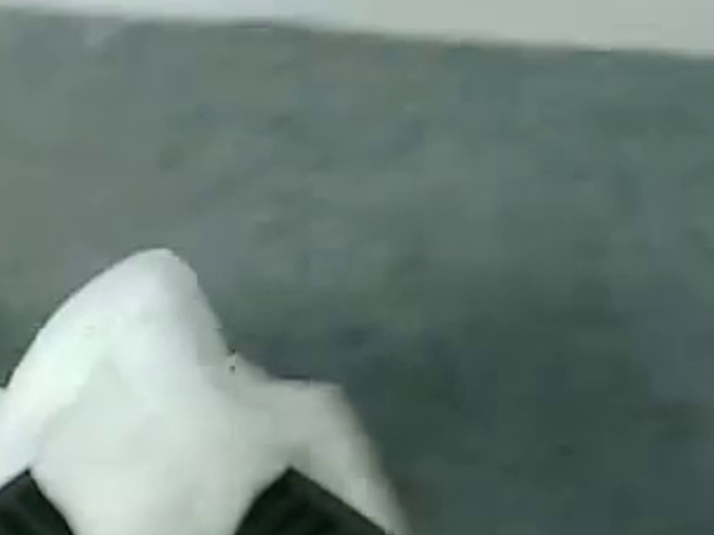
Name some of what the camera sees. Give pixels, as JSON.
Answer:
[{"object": "white shirt", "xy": [144, 397]}]

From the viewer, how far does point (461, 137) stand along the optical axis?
1.252ft

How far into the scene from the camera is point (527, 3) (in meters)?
0.392

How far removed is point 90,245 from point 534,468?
0.163 m

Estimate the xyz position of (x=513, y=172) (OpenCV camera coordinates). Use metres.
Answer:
(0.054, -0.033, 0.376)

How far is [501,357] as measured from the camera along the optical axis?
346mm

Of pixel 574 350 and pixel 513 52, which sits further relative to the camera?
pixel 513 52

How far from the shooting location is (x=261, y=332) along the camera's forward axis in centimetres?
34.7

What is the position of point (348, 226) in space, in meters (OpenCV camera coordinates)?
(-0.003, -0.014, 0.365)

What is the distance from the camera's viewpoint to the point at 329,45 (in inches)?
15.67

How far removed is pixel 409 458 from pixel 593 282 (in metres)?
0.086

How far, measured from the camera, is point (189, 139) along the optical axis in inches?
14.89

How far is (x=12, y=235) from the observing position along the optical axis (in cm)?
35.9

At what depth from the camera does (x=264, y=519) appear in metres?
0.110

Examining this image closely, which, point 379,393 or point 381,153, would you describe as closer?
point 379,393

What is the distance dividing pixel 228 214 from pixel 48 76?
93mm

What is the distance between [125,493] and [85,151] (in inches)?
11.20
